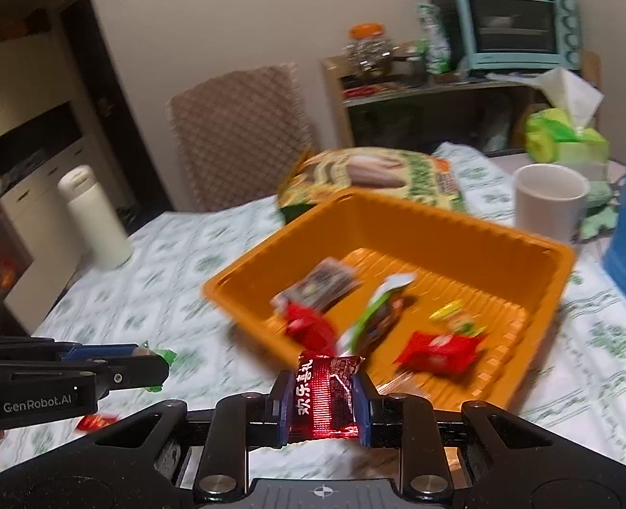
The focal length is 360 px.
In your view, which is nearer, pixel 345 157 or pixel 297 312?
pixel 297 312

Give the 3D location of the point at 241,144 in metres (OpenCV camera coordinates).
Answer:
(-0.228, -0.357, 1.114)

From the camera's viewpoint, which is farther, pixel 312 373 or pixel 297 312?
pixel 297 312

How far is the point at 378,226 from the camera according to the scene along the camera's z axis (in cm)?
39.8

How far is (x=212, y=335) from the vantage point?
369 mm

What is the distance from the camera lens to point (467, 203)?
0.458 m

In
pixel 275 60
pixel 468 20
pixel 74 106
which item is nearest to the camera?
pixel 468 20

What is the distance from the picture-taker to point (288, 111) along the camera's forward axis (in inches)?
41.79

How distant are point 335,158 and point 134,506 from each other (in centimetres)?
54.4

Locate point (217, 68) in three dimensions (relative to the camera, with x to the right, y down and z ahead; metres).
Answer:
(-0.351, -0.692, 1.178)

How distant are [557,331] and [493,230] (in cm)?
10.7

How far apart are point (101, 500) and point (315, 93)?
137.5 centimetres

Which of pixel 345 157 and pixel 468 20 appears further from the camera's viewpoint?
pixel 468 20

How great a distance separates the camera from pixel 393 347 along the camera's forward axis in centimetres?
29.7

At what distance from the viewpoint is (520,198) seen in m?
0.316

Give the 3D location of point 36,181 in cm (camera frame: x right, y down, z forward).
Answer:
(-190.3, -56.2, 192.5)

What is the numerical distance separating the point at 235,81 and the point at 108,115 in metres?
2.361

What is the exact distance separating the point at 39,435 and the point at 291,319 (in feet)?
1.150

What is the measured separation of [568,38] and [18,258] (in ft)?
9.558

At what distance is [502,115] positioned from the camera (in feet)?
3.336

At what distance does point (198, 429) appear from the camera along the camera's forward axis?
0.264 feet

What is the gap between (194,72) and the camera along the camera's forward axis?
1.177m

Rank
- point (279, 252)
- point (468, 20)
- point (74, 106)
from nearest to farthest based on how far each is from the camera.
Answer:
point (279, 252), point (468, 20), point (74, 106)
